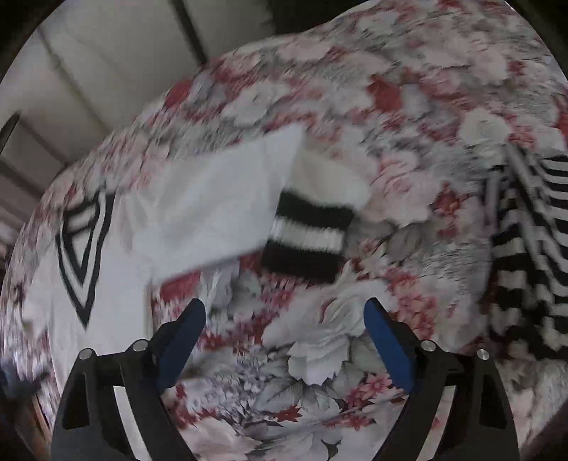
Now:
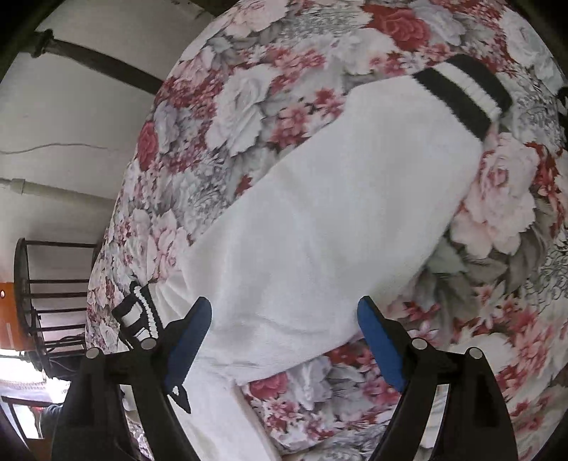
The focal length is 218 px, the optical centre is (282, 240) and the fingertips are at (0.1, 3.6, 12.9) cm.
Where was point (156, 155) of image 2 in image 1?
[181, 103]
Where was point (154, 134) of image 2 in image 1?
[188, 90]
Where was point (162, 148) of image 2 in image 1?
[188, 101]
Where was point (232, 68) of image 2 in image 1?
[265, 77]
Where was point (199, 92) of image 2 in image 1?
[234, 80]
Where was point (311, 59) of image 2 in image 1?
[314, 93]
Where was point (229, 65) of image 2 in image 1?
[264, 74]
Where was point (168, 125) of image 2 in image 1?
[201, 89]
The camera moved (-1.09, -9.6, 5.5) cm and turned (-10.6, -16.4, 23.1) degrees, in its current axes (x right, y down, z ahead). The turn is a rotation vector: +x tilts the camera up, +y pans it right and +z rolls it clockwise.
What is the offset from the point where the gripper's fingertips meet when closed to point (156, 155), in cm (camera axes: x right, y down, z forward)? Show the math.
Same point in image 1: (181, 103)
Lens distortion: too large to triangulate
Depth: about 22.6 cm
Right of the camera: about -15.9 cm
Down from the camera: about -10.8 cm
From the fingertips = (right, down, depth) - fingertips = (-15.9, -10.8, 22.6) - (0.1, 3.6, 12.9) = (-16.0, -14.4, 9.7) cm
Between the fingers? no
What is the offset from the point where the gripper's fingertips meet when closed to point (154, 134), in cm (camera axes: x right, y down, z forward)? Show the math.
Same point in image 1: (188, 90)
Lens distortion: too large to triangulate
Depth: about 22.2 cm
Right of the camera: about -16.7 cm
Down from the camera: about -13.9 cm
From the fingertips = (right, down, depth) - fingertips = (-16.7, -13.9, 22.2) - (0.1, 3.6, 12.9) = (-16.8, -17.5, 9.3) cm
Between the fingers? no
